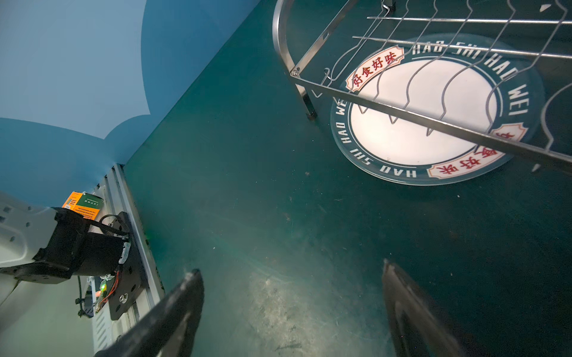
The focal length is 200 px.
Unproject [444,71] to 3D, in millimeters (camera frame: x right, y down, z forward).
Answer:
(192, -105, 245)

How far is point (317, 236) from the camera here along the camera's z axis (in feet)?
0.776

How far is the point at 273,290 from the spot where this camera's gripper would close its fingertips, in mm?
166

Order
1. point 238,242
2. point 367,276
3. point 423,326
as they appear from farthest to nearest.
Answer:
point 238,242, point 367,276, point 423,326

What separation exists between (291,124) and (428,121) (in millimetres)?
210

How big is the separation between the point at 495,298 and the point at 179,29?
0.747 m

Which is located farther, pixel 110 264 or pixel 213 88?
pixel 213 88

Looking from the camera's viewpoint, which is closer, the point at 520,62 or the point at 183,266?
the point at 520,62

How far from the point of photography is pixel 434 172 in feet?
0.656

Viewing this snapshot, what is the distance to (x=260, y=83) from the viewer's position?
16.95 inches

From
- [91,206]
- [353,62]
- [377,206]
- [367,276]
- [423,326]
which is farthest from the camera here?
[91,206]

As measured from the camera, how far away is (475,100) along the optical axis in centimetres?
21.6

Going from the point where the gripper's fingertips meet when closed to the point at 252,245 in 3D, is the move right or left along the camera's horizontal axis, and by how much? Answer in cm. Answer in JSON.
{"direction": "left", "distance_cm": 4.6}

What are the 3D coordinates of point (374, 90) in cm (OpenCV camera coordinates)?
(12.2, -9.6, 28.1)

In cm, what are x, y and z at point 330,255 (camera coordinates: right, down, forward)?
(4.7, 9.5, 22.2)

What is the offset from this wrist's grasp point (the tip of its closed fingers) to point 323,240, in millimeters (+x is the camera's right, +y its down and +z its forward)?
(43, 32, 137)

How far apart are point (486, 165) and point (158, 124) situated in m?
0.717

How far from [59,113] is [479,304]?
2.578 ft

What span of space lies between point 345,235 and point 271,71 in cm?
34.9

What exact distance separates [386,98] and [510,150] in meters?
0.158

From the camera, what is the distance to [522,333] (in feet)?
0.467

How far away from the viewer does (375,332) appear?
178mm

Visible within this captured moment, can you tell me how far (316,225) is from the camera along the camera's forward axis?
0.243 metres

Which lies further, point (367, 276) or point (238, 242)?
point (238, 242)

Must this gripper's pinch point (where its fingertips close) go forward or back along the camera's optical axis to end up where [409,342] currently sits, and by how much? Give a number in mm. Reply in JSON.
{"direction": "back", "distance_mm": 17}

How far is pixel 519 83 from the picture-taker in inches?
7.91

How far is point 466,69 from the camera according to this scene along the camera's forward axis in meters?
0.234
